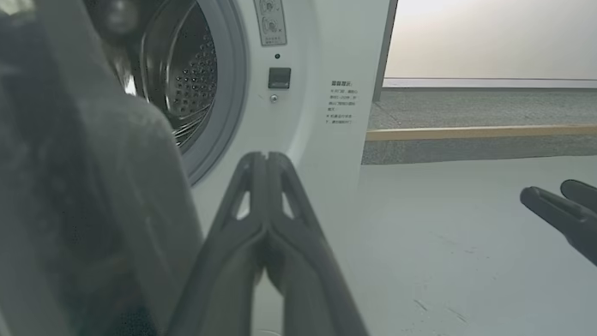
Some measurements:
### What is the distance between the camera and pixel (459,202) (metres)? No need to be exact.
about 1.13 metres

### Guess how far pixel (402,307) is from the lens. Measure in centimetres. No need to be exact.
about 81 centimetres

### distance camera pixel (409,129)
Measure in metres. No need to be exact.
about 1.24 metres

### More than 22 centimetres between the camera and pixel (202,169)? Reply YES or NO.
YES

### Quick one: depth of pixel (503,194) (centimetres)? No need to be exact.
about 119 centimetres

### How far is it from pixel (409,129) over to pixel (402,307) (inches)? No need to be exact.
about 23 inches

